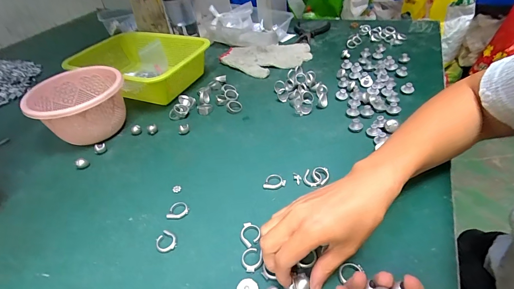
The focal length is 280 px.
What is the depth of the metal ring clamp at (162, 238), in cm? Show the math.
Endpoints: (165, 230), (165, 253)
True size ≈ 2.6 cm
Size in the image = 253 - 230 = 23 px
Depth = focal length × true size / size in the image = 280 × 2.6 / 23 = 31.7 cm
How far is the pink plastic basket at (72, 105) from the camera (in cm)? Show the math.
Endpoints: (19, 105), (125, 106)
True size ≈ 18.1 cm
Size in the image = √((125 - 19)² + (106 - 105)²) = 106 px
Depth = focal length × true size / size in the image = 280 × 18.1 / 106 = 47.8 cm
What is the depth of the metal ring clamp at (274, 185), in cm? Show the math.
Endpoints: (263, 184), (285, 184)
True size ≈ 3.0 cm
Size in the image = 285 - 263 = 22 px
Depth = focal length × true size / size in the image = 280 × 3.0 / 22 = 38.2 cm
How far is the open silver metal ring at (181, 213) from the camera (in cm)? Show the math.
Endpoints: (168, 211), (189, 211)
True size ≈ 2.6 cm
Size in the image = 189 - 168 = 21 px
Depth = focal length × true size / size in the image = 280 × 2.6 / 21 = 34.7 cm
